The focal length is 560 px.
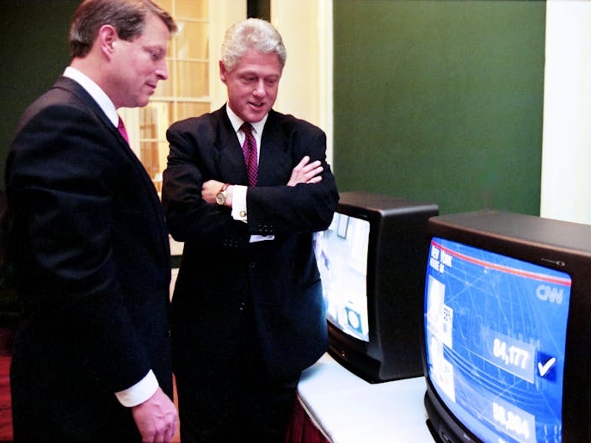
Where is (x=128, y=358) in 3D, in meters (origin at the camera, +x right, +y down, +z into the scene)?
(-0.32, 0.26, 1.08)

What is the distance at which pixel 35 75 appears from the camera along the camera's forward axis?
4.35m

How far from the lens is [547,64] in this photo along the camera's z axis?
1.35 m

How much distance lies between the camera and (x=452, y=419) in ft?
3.67

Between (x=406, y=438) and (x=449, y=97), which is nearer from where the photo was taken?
(x=406, y=438)

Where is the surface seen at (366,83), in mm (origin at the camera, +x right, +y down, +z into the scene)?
(305, -591, 2377)

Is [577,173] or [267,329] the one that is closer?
[577,173]

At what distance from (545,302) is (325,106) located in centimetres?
205

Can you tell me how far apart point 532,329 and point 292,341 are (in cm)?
80

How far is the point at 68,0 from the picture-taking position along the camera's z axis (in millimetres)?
4354

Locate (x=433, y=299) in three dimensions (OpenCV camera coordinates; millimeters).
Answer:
(297, 169, 1196)

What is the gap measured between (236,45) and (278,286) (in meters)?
0.66

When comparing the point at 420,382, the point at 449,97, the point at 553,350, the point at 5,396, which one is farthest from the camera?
the point at 5,396

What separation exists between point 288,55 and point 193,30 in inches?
75.0

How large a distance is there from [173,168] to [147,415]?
2.24ft

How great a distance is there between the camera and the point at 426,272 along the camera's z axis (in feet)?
4.03

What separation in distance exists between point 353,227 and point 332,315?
1.11 feet

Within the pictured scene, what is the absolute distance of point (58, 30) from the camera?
14.3ft

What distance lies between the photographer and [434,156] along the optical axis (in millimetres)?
1905

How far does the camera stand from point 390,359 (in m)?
1.48

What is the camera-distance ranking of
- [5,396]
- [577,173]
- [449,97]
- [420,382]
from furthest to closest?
[5,396], [449,97], [420,382], [577,173]

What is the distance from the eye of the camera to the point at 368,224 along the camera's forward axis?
1451 mm

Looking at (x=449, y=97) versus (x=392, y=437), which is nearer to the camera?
(x=392, y=437)
